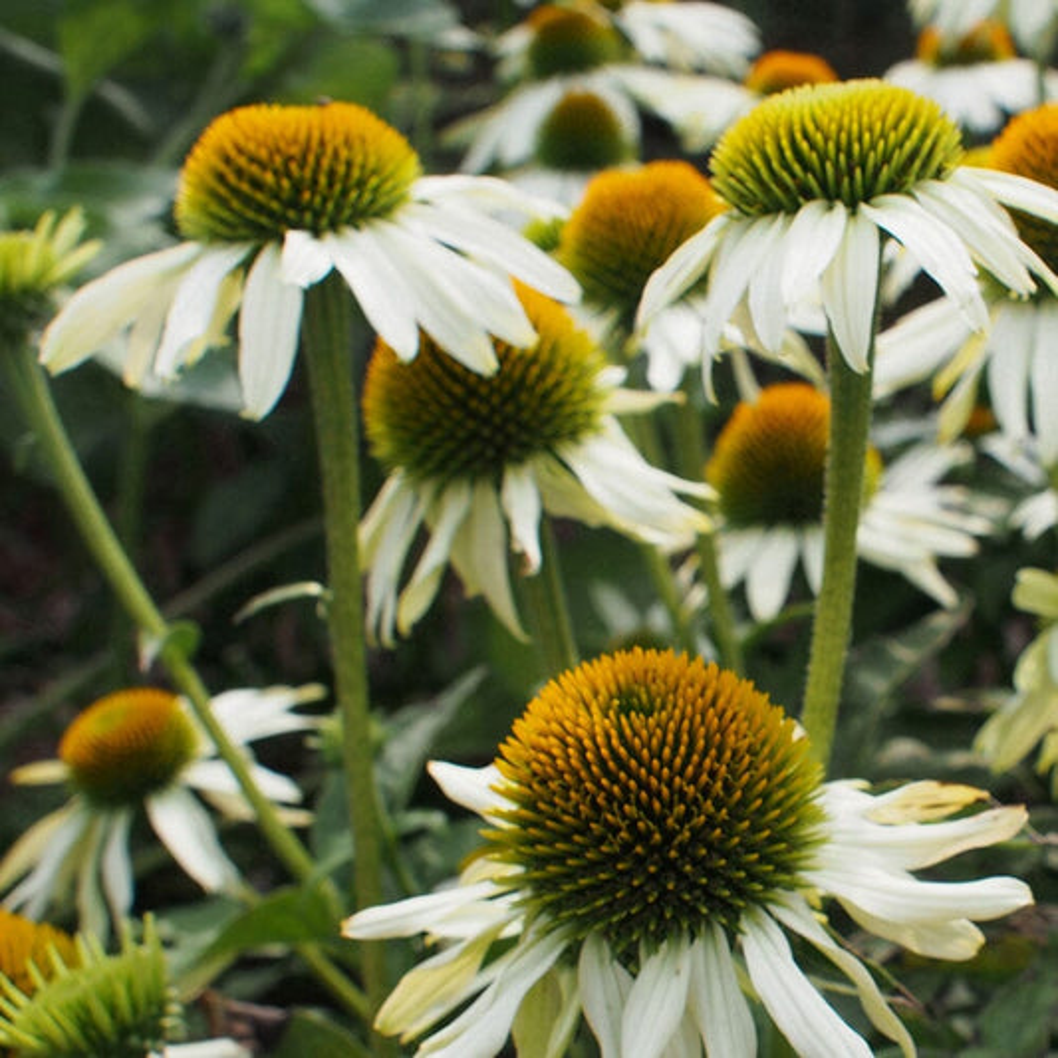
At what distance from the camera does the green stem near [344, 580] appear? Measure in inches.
I'd say 13.4 in.
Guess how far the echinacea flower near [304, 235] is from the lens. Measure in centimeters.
It's 33.2 cm away.
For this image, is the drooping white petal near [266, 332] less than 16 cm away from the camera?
No
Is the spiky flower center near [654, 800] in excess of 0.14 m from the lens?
Yes
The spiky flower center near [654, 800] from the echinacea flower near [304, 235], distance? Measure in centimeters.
I get 10.9 cm.
